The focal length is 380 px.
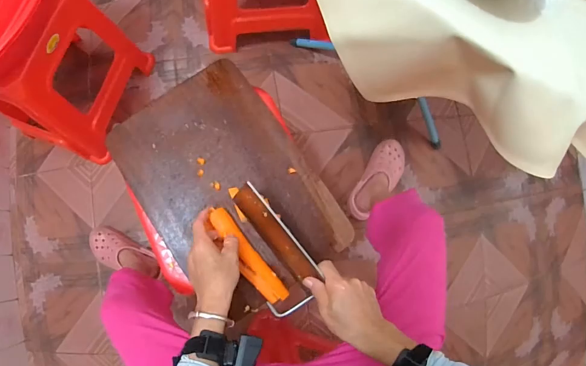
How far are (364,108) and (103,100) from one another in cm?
76.7

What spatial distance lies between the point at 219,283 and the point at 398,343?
23.2cm

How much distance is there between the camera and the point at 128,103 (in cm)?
107.3

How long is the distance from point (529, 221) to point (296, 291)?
1046mm

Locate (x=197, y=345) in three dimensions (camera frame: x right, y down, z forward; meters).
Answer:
(-0.104, 0.186, 0.389)

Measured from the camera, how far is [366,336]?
412 millimetres

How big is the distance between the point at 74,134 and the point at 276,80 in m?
0.61

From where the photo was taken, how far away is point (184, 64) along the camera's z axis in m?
1.10

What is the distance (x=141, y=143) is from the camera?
0.57m

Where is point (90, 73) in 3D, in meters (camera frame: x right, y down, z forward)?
(-0.670, -0.378, 1.092)

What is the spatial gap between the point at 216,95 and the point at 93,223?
0.67 meters

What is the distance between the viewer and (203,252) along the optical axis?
0.46 meters

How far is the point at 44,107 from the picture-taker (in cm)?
68.8

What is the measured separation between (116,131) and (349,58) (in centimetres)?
38.9

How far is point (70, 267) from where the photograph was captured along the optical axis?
983 millimetres

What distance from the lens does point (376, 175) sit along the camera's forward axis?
3.407 ft

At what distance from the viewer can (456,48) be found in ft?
1.43

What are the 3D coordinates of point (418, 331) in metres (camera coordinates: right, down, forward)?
(0.207, 0.231, 0.538)
